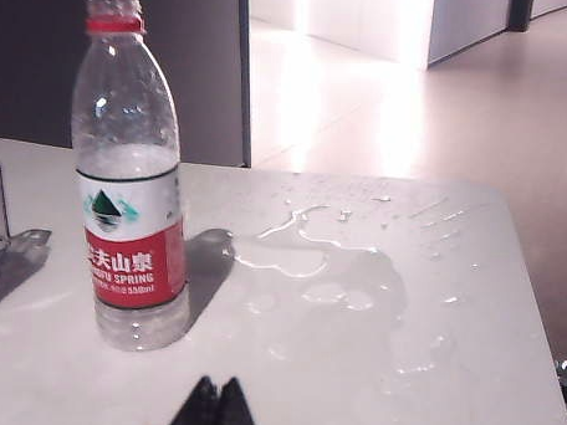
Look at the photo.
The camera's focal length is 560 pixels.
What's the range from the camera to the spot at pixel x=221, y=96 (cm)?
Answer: The depth is 265.0cm.
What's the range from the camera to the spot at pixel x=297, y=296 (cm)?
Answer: The depth is 45.7cm.
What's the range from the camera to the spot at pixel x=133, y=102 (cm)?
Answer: The depth is 32.3cm.
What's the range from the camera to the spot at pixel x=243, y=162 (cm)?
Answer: The depth is 298.2cm.
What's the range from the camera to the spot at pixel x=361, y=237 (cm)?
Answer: The depth is 55.1cm.
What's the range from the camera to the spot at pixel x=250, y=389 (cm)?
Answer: The depth is 36.2cm.
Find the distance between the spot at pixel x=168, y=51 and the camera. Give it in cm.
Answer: That's 221.1cm.
